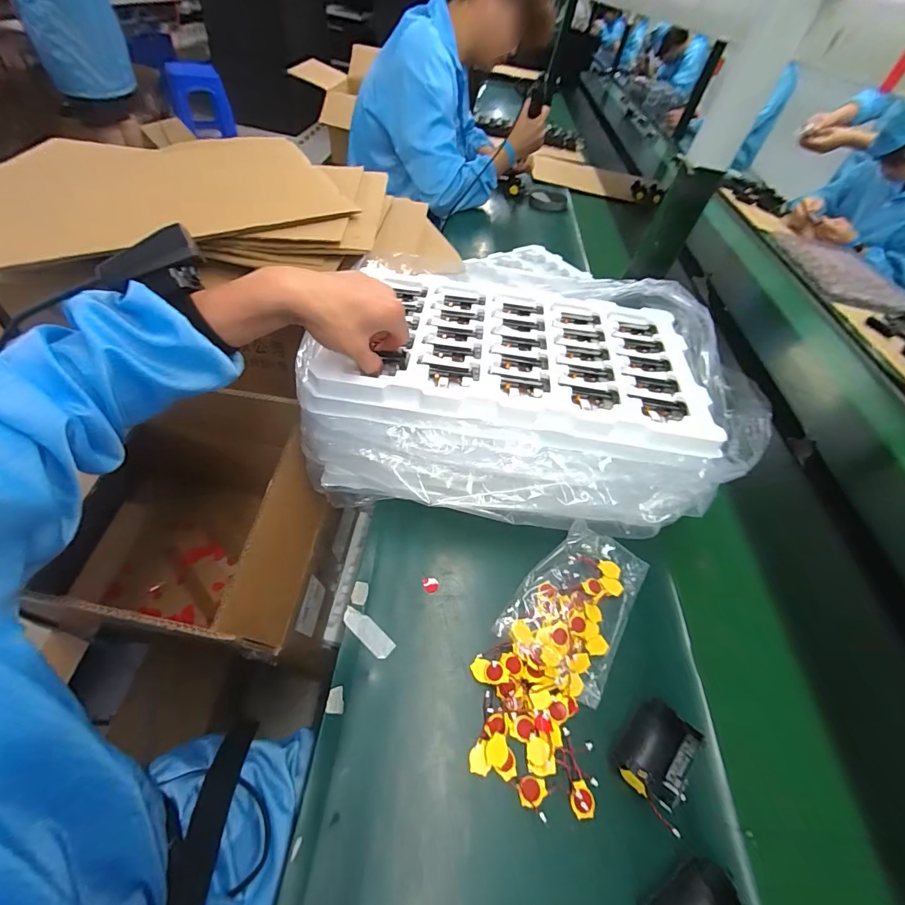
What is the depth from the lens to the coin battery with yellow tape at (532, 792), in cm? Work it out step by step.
Edges: (532, 775), (532, 809)
Actual span across the line of sight ≈ 2.9 cm
Apparent span = 809 - 775 = 34 px
Focal length ≈ 410 px
Distance = focal length * actual span / apparent span = 410 * 2.9 / 34 = 35.0 cm
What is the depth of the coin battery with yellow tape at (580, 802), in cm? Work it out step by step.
Edges: (577, 780), (586, 820)
Actual span across the line of sight ≈ 3.4 cm
Apparent span = sqrt((586 - 577)^2 + (820 - 780)^2) = 41 px
Distance = focal length * actual span / apparent span = 410 * 3.4 / 41 = 34.0 cm
